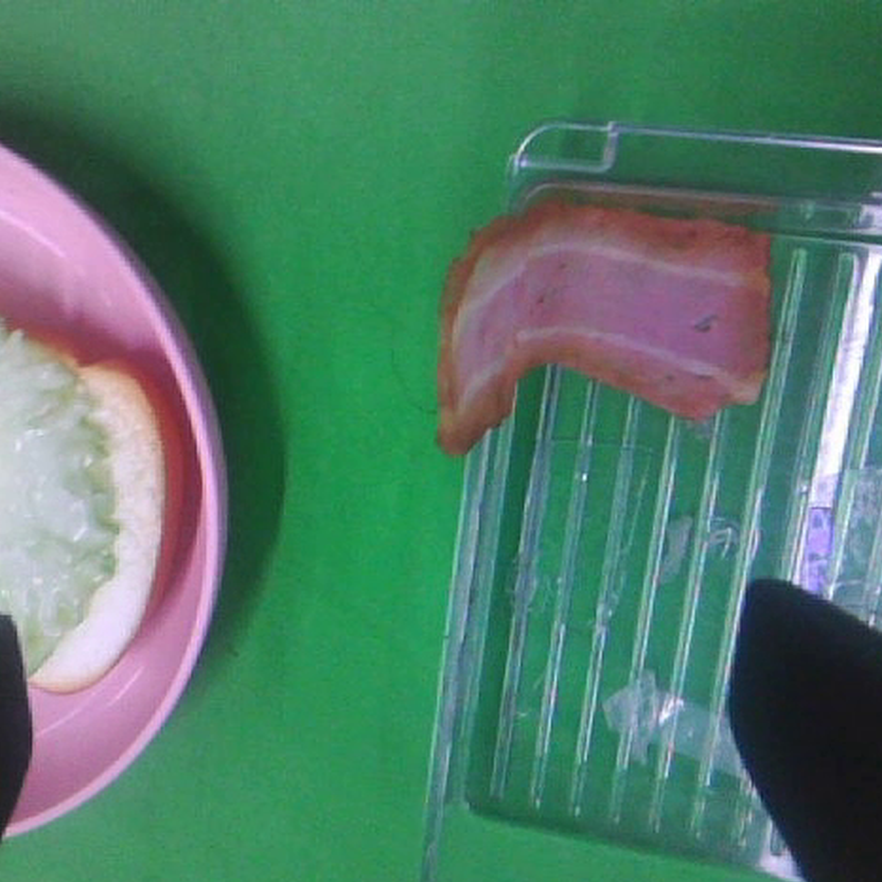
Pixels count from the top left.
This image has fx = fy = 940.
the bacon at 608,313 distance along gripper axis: 0.128 metres
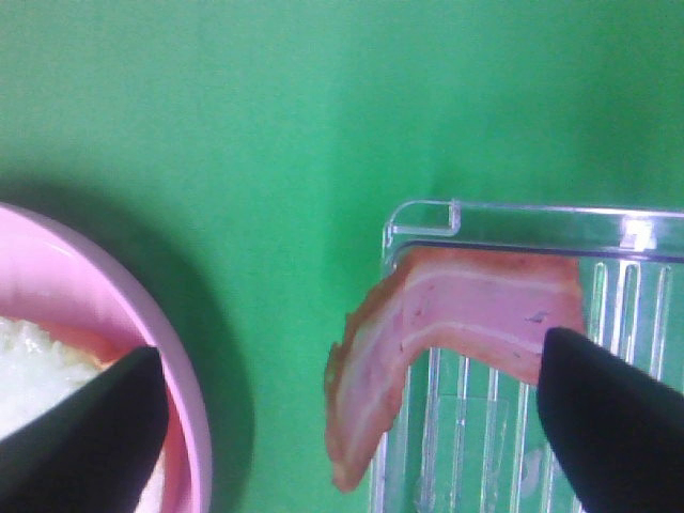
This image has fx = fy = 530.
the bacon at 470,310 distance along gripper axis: 0.065 metres
